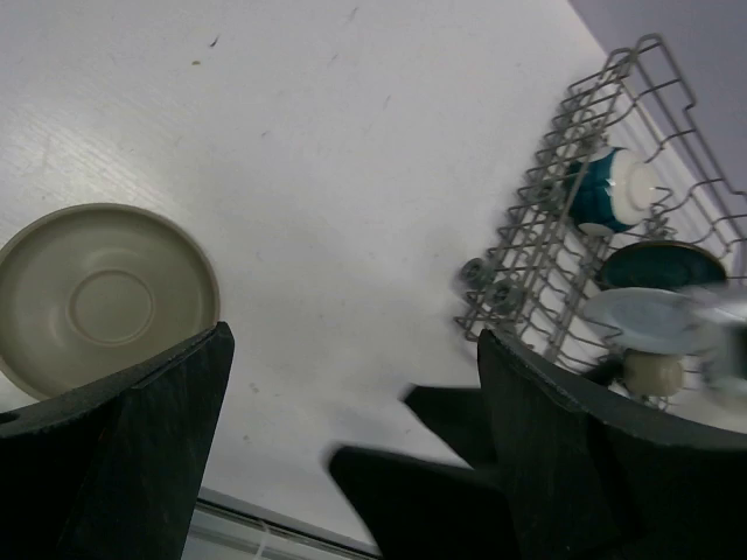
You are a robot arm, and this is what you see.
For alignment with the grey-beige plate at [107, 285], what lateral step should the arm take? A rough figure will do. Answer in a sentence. The side offset from the fingertips to the grey-beige plate at [107, 285] works out to 18 cm to the left.
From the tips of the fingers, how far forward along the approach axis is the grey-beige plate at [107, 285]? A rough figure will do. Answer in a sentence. In the pointing direction, the distance still to close between the jaws and the grey-beige plate at [107, 285] is 12 cm.
